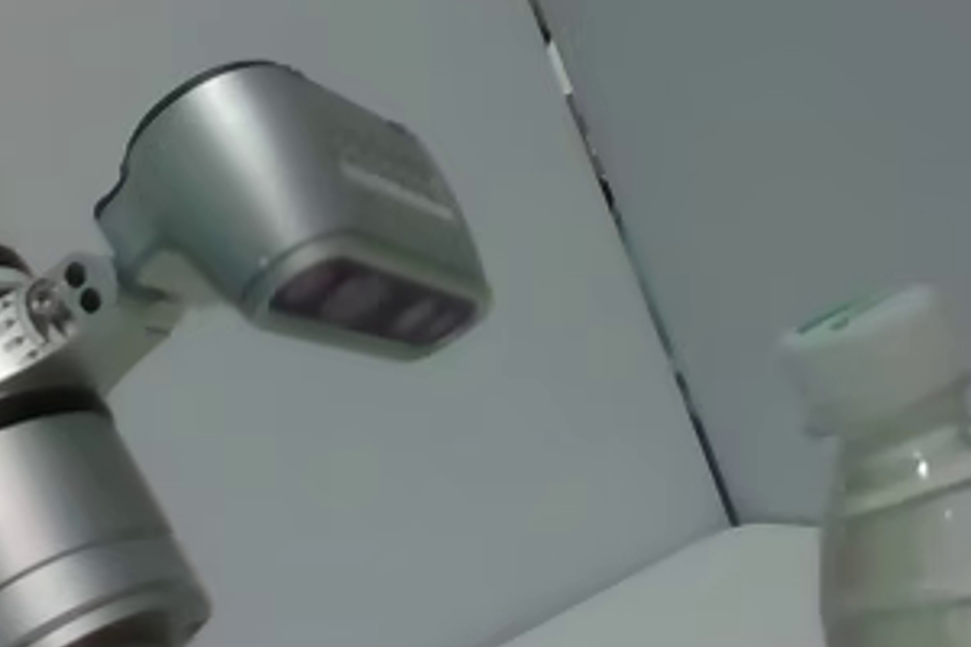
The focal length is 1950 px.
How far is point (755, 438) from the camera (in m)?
0.937
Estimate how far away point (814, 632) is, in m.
0.774
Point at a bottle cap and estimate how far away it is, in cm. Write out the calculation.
Location: (865, 357)
Endpoints: (799, 390), (949, 330)
Span in pixels = √((949 - 799)² + (390 - 330)²) = 162 px
Real span ≈ 3.0 cm
Depth = focal length × real span / span in pixels = 1950 × 3.0 / 162 = 36.1 cm
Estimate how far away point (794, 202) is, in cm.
83.5
